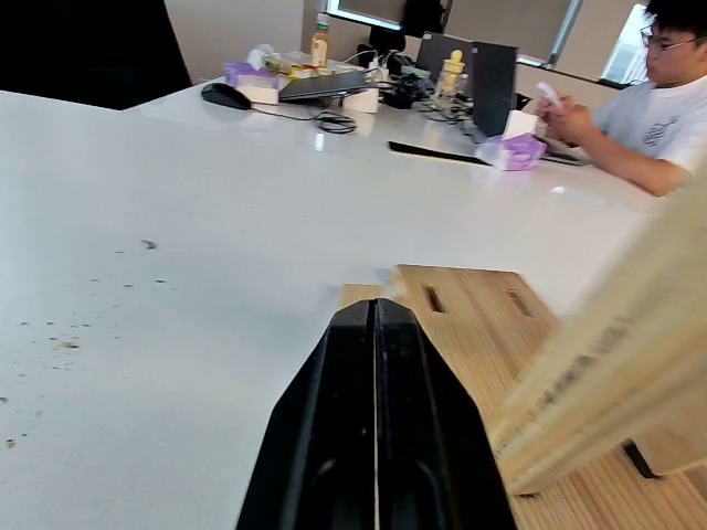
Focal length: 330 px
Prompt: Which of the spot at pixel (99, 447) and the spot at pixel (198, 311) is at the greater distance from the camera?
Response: It's the spot at pixel (198, 311).

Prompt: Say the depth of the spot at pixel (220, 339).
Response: 9 in.

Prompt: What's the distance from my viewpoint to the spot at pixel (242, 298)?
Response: Depth: 11 in.

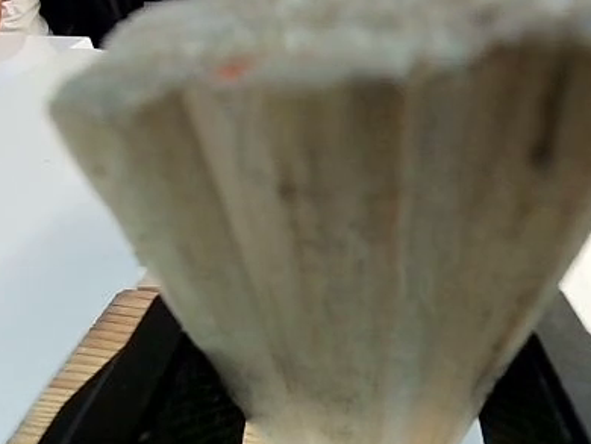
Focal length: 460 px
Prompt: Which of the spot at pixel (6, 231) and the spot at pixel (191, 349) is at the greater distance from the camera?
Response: It's the spot at pixel (6, 231).

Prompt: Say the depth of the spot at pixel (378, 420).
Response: 3 in.

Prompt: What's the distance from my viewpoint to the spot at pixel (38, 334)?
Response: Depth: 14 in.

